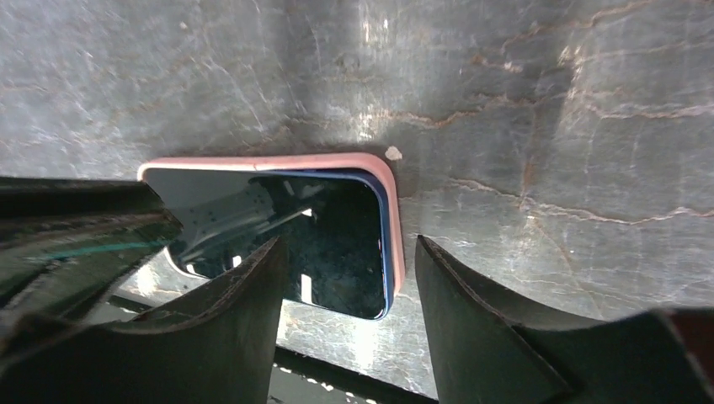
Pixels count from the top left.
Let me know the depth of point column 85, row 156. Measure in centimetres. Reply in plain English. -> In this image, the depth of point column 85, row 156 is roughly 23.4 cm.
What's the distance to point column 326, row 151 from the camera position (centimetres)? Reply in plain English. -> Point column 326, row 151 is at a depth of 16.7 cm.
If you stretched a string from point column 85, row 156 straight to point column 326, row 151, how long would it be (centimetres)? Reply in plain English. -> The vector from point column 85, row 156 to point column 326, row 151 has a length of 17.6 cm.
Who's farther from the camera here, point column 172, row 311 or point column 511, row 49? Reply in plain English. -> Comparing point column 172, row 311 with point column 511, row 49, the object at greater depth is point column 511, row 49.
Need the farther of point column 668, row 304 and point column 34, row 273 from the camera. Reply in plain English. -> When point column 668, row 304 and point column 34, row 273 are compared by camera distance, the farther is point column 668, row 304.
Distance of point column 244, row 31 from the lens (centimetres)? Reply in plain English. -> Measured from the camera, point column 244, row 31 is 15.5 cm away.
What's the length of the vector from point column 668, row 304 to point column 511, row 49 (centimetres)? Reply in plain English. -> Point column 668, row 304 and point column 511, row 49 sit about 11.8 cm from each other.
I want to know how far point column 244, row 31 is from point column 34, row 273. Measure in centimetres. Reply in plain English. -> The estimated distance from point column 34, row 273 to point column 244, row 31 is 11.6 cm.
